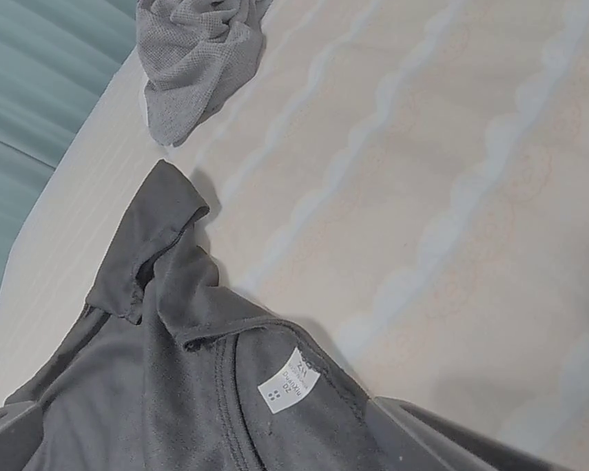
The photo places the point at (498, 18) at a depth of 175 mm.
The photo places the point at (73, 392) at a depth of 292 mm.
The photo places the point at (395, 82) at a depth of 209 mm.
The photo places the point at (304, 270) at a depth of 198 mm.
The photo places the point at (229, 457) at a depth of 160 mm.
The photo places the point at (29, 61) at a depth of 1122 mm.
